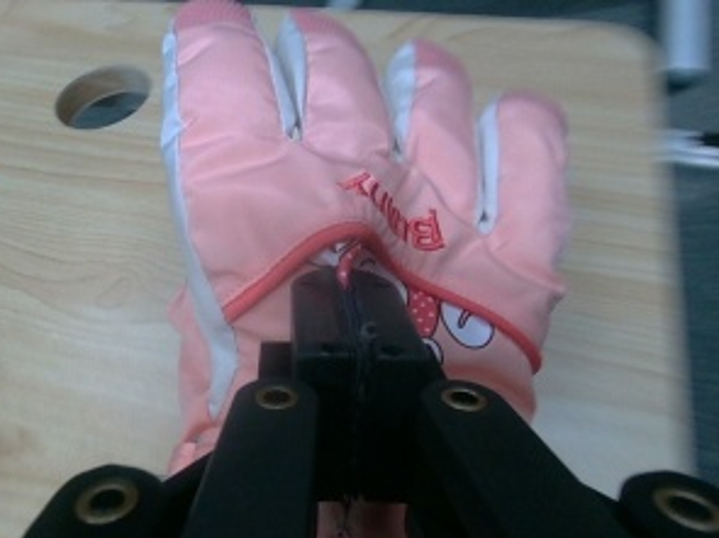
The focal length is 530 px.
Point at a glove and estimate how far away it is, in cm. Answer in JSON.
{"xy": [332, 174], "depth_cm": 11.9}
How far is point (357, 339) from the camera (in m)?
0.083
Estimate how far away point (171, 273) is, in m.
0.200
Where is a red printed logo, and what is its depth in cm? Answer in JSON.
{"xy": [417, 232], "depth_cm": 12.3}
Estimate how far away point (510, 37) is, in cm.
25.1
